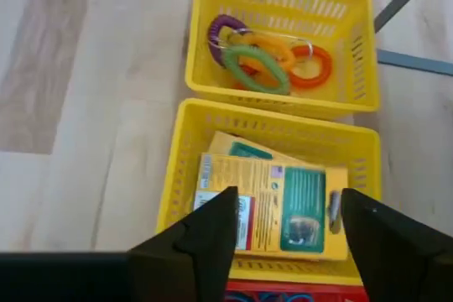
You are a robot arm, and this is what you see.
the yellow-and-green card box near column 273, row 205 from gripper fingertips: 97 millimeters
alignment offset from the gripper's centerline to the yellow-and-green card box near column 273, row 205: 4 millimeters left; 54 millimeters down
